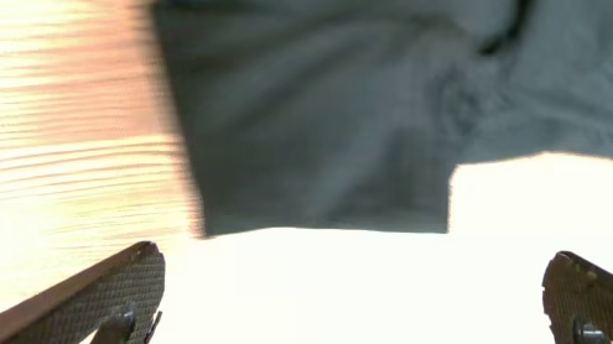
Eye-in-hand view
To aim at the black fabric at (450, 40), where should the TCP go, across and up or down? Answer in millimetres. 62mm right and 4mm up
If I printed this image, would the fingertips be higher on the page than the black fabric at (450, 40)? no
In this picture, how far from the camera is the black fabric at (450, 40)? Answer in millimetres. around 265mm
